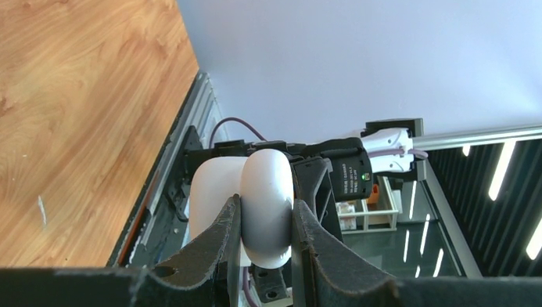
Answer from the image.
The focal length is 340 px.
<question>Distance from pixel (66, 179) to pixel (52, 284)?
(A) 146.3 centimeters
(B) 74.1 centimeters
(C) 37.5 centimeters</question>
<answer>(C) 37.5 centimeters</answer>
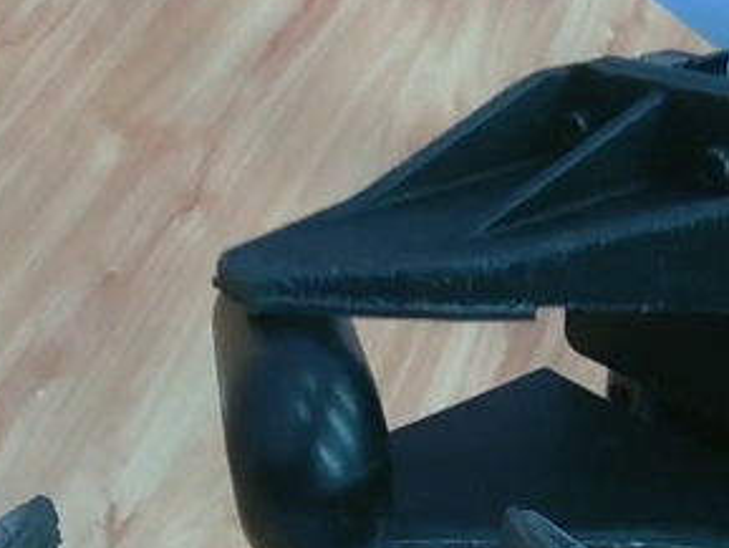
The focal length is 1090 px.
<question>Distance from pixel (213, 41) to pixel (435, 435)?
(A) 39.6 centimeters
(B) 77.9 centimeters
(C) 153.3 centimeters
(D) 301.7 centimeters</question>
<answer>(A) 39.6 centimeters</answer>
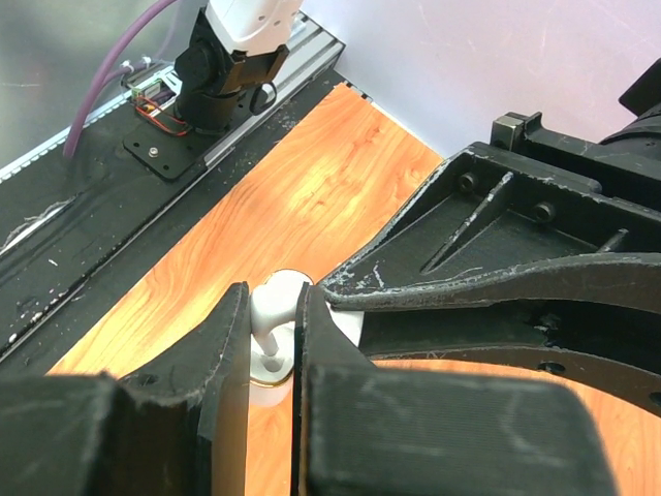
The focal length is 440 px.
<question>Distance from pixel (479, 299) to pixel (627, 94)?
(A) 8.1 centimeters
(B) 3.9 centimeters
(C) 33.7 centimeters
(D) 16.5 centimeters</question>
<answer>(D) 16.5 centimeters</answer>
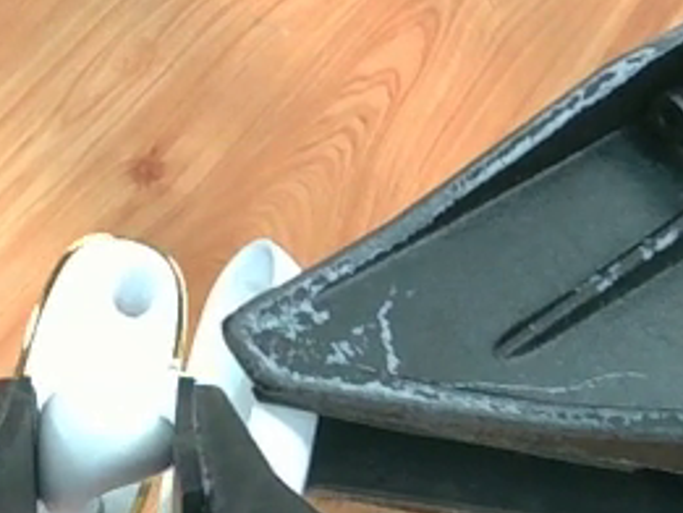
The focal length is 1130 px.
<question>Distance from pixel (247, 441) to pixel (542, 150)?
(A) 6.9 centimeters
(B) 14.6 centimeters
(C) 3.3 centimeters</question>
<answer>(A) 6.9 centimeters</answer>
